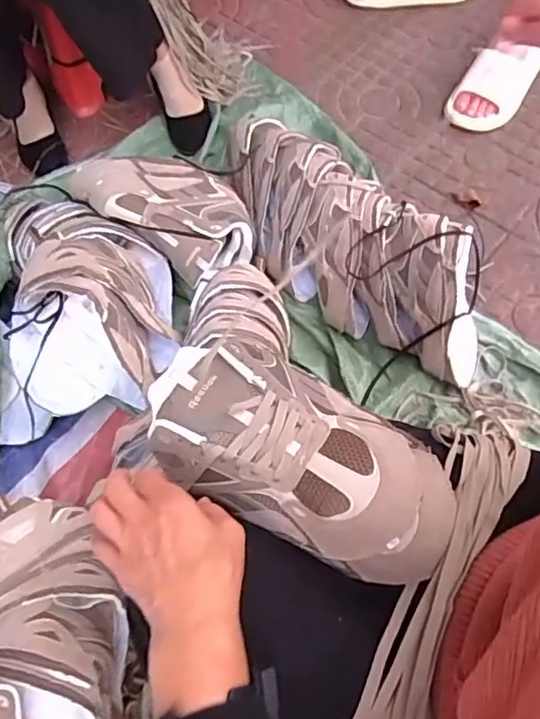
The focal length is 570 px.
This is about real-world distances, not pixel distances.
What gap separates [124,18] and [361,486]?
0.810 meters

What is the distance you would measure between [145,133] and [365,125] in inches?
16.99

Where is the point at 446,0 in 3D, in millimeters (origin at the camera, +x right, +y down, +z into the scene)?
(391, -795, 1254)

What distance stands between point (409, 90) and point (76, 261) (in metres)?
0.812

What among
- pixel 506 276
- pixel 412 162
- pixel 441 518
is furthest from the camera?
pixel 412 162

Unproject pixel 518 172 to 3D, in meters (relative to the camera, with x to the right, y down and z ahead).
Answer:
(0.464, -0.349, 1.058)

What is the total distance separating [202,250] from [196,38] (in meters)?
0.471

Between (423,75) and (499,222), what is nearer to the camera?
(499,222)

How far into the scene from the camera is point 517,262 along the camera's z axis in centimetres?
97.7

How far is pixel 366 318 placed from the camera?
36.02 inches

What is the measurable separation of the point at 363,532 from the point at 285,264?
56.0cm

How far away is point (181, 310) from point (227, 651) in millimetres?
668

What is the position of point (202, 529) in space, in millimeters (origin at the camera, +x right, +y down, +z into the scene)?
(-45, 113, 376)

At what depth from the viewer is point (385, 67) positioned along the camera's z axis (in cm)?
118.7

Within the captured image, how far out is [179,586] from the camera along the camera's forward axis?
1.133ft

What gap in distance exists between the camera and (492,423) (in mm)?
796

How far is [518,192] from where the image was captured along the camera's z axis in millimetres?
1039

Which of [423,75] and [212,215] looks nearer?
[212,215]

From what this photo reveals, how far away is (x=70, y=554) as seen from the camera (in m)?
0.652

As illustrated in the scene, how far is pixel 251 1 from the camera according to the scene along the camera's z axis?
1252 mm

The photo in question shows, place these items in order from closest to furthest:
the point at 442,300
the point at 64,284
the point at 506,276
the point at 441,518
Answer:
the point at 441,518 → the point at 64,284 → the point at 442,300 → the point at 506,276

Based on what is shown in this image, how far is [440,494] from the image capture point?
420mm

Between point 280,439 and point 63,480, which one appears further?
point 63,480
